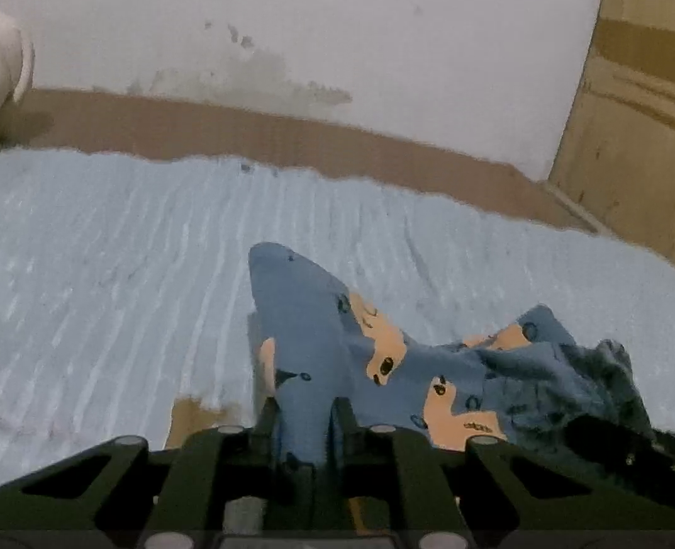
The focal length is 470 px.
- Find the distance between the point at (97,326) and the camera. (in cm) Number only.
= 29.6
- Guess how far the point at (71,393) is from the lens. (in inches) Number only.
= 9.3
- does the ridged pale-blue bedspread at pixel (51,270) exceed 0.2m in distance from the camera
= Yes.
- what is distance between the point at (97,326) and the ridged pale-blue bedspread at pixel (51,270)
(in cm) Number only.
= 9.8
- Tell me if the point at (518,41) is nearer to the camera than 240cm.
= Yes.
